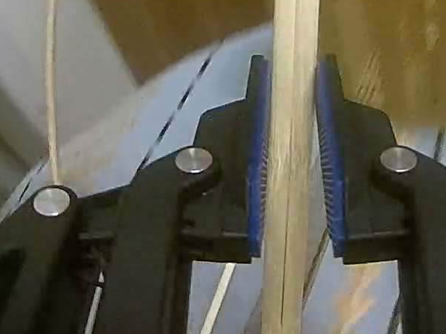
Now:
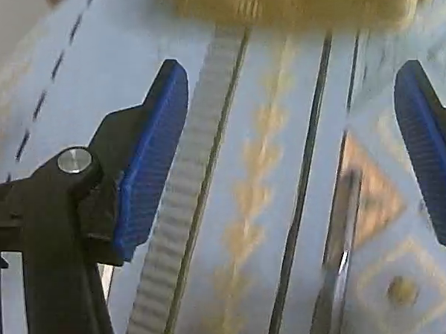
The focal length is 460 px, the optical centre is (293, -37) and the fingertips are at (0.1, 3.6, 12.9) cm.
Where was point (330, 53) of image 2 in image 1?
[442, 144]
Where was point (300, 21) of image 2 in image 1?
[419, 115]
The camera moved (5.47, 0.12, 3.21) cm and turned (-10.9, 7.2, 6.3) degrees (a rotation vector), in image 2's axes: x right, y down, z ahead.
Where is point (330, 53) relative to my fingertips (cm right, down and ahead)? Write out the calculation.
Match in image 1: (442, 144)
Lens distortion: too large to triangulate
Depth by eye ≈ 30.8 cm
Right of the camera = (x - centre x) * depth / focal length = (330 - 293) * 30.8 / 460 = 2.5 cm
Down from the camera = (y - centre y) * depth / focal length = (53 - (-37)) * 30.8 / 460 = 6.0 cm
Offset = (right, down, depth) - fingertips = (2.5, 6.0, 30.8) - (0.1, 3.6, 12.9) = (2.4, 2.4, 17.9) cm
Would the fingertips close on that exact spot? no
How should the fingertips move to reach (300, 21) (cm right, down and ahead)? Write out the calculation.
Match in image 1: (419, 115)
Lens distortion: too large to triangulate
Depth by eye ≈ 31.7 cm
Right of the camera = (x - centre x) * depth / focal length = (300 - 293) * 31.7 / 460 = 0.5 cm
Down from the camera = (y - centre y) * depth / focal length = (21 - (-37)) * 31.7 / 460 = 4.0 cm
Offset = (right, down, depth) - fingertips = (0.5, 4.0, 31.7) - (0.1, 3.6, 12.9) = (0.4, 0.4, 18.8) cm
Would the fingertips close on that exact spot? no
